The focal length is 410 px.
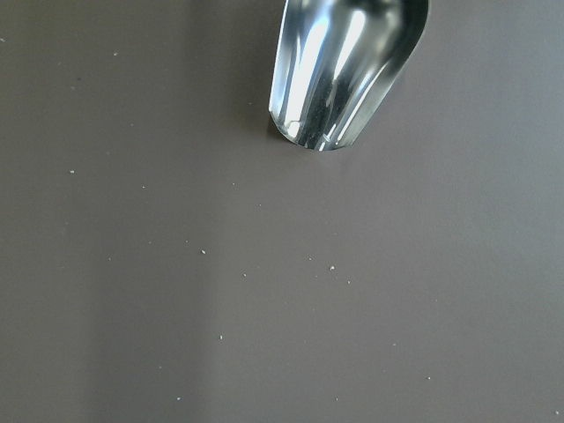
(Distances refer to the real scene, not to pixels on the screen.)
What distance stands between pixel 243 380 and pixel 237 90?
0.760 ft

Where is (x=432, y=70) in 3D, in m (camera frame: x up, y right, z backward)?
(0.113, 0.121, -0.326)

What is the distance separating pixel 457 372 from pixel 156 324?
249mm

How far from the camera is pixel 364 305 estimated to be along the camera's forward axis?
0.330 m

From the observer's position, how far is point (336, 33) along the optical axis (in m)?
0.310

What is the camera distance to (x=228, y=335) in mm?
326

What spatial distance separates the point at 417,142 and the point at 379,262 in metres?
0.101

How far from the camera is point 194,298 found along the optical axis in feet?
1.062

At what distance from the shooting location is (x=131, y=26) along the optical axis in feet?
1.029

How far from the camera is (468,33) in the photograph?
326 mm

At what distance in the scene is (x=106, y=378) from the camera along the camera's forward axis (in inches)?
12.71

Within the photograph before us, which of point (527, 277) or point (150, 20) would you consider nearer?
point (150, 20)

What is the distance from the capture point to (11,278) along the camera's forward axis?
1.038ft

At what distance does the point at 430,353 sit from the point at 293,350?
113 mm

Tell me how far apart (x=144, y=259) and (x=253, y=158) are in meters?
0.118

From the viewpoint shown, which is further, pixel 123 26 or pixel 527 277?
pixel 527 277

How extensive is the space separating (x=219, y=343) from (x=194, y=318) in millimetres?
29

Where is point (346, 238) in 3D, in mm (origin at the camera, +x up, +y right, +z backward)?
(-23, 52, -327)

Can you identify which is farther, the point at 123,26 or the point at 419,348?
the point at 419,348

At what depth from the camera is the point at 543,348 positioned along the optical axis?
33.8 centimetres

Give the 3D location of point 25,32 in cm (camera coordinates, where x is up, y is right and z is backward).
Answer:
(13.6, -19.6, -31.0)
